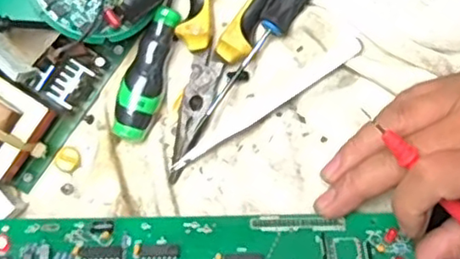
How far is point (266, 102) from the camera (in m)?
0.357
